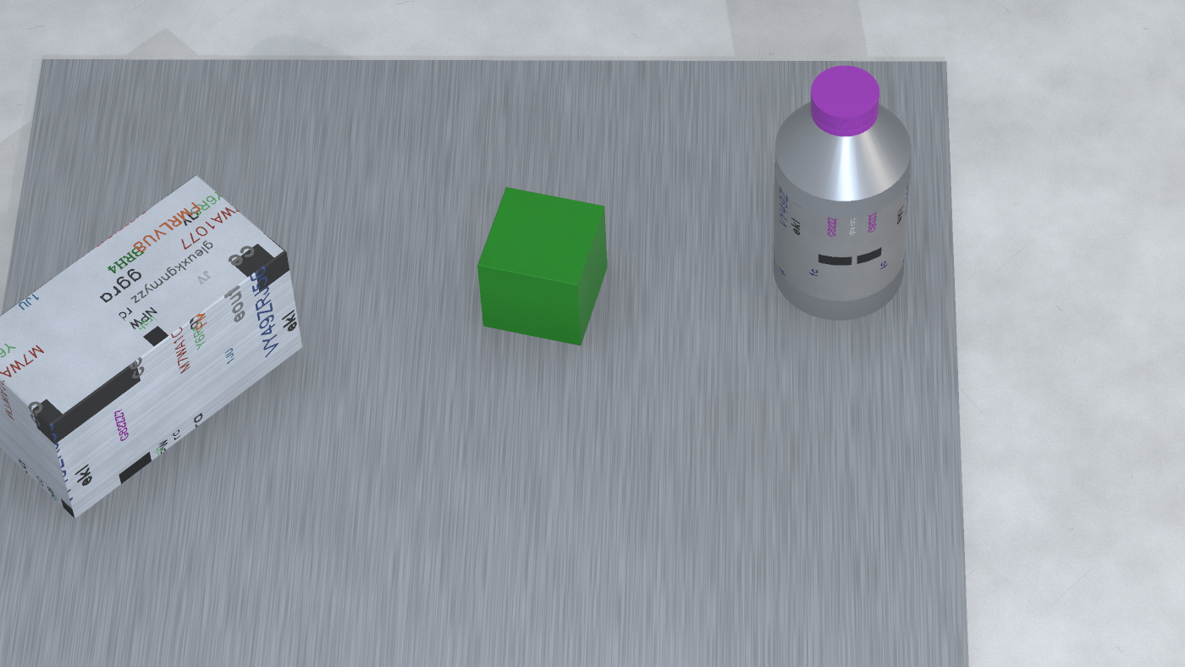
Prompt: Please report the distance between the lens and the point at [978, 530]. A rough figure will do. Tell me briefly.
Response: Roughly 1.6 metres from the viewpoint.

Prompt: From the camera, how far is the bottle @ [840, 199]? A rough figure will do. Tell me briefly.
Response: Roughly 1.6 metres from the viewpoint.

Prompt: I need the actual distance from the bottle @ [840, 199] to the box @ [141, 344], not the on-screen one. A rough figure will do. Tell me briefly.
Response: About 0.3 metres.

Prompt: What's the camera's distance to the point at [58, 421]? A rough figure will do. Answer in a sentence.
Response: I'd estimate 1.5 metres.

